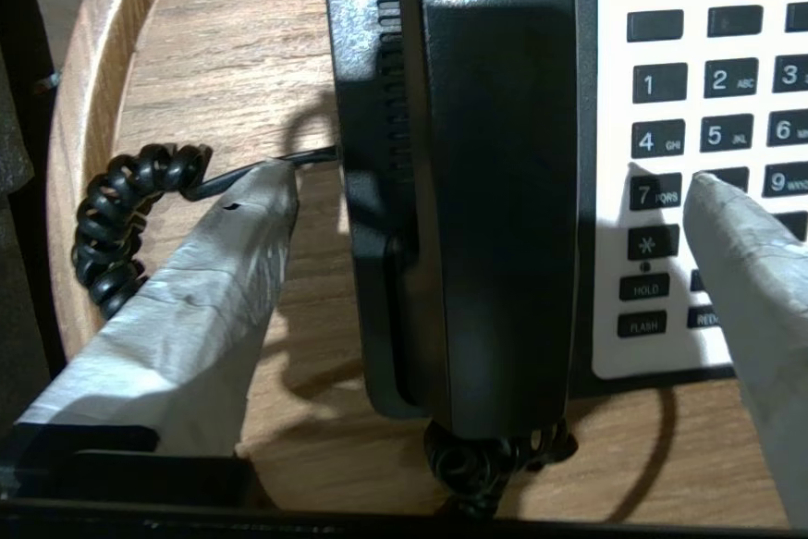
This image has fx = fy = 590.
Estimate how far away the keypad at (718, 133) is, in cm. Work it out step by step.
Actual span ≈ 1.5 cm
Edge pixels: (700, 135), (752, 131)
Span in the image = sqrt((752 - 700)^2 + (135 - 131)^2) = 52 px
Depth = focal length * actual span / span in the image = 590 * 1.5 / 52 = 17.0 cm
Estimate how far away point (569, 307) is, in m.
0.140
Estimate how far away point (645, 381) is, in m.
0.187
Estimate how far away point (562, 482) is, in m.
0.228
